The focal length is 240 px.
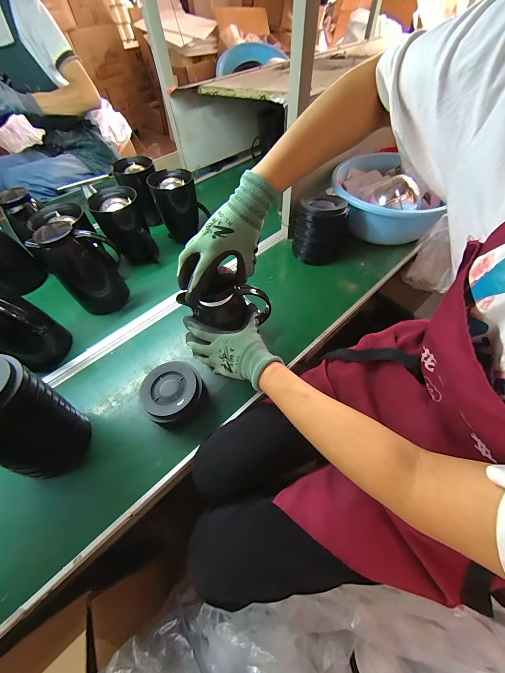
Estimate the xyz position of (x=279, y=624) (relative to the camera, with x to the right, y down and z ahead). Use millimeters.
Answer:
(46, 490, 411)

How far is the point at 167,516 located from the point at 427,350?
0.775 meters

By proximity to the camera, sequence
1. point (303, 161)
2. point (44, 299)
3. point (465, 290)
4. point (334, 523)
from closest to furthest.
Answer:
point (465, 290) < point (303, 161) < point (334, 523) < point (44, 299)

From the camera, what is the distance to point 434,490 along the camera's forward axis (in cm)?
20.5

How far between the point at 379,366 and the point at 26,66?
169.5 cm

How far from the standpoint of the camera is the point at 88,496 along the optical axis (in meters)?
0.462

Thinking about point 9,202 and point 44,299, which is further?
point 44,299

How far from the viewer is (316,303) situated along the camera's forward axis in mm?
659

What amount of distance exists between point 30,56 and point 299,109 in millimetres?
1181

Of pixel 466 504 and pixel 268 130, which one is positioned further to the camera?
pixel 268 130

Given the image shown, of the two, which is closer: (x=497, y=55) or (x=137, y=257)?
(x=497, y=55)

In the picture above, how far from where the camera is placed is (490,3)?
0.666ft

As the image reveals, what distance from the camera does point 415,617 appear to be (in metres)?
0.361

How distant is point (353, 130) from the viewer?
31.8 cm

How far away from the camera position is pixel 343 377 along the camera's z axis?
1.455ft

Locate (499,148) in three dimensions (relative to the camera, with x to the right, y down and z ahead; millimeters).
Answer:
(220, -167, 215)

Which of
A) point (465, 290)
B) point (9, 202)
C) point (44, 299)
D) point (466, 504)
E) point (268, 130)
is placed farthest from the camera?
point (268, 130)

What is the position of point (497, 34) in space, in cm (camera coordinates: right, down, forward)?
(19.8, -24.4, 19.5)

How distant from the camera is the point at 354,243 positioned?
2.476ft

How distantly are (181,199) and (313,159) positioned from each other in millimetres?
599

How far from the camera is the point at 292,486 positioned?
407 mm

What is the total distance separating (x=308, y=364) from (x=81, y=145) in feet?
4.659

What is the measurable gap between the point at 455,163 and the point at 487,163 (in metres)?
0.035
